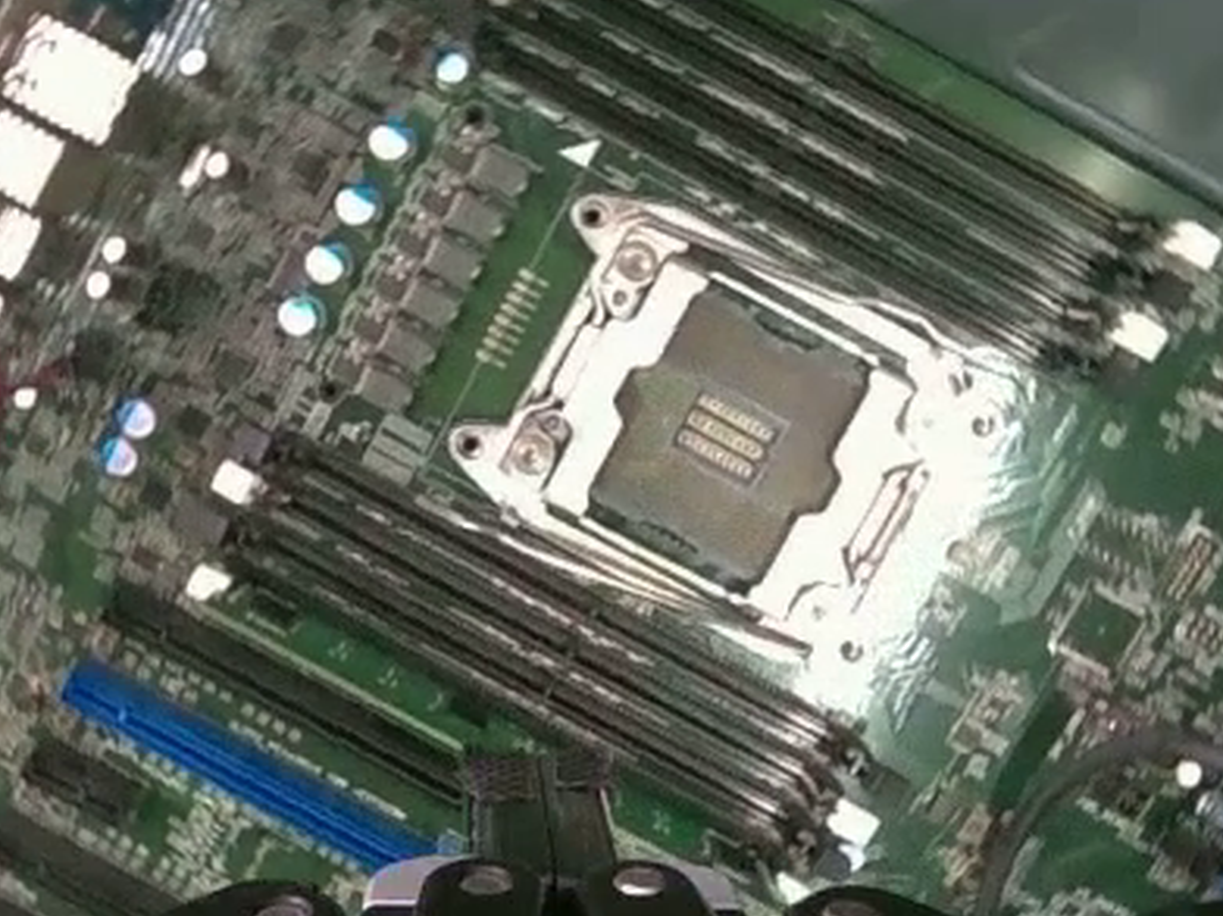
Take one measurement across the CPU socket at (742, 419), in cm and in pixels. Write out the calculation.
Real size ≈ 7.7 cm
Edge pixels: (653, 598), (812, 279)
Size in the image = sqrt((812 - 653)^2 + (598 - 279)^2) = 356 px
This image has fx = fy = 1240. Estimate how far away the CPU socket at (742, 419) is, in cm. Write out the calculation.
Depth = focal length * real size / size in the image = 1240 * 7.7 / 356 = 26.8 cm
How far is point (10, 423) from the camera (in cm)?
27.5
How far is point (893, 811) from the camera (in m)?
0.269
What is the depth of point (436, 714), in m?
0.274
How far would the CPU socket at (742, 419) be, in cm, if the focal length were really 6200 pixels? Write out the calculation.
Depth = focal length * real size / size in the image = 6200 * 7.7 / 356 = 134.1 cm
